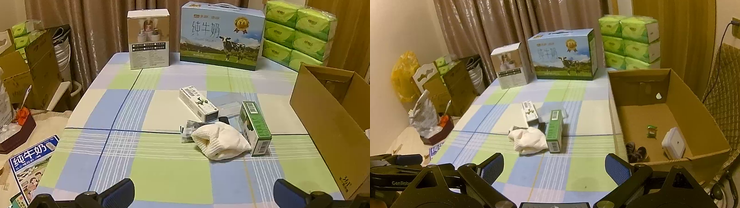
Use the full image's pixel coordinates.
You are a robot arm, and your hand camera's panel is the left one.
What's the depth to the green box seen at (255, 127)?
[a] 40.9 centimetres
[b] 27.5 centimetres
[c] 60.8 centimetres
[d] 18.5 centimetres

a

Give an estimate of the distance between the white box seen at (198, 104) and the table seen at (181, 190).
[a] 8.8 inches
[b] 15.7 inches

a

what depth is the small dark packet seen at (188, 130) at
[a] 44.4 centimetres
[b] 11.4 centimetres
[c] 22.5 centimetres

a

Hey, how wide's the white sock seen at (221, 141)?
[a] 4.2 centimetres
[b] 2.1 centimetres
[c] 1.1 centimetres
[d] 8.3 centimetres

d

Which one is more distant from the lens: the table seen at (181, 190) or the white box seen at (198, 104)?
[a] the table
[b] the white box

b

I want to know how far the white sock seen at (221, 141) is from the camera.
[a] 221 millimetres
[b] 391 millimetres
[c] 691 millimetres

b

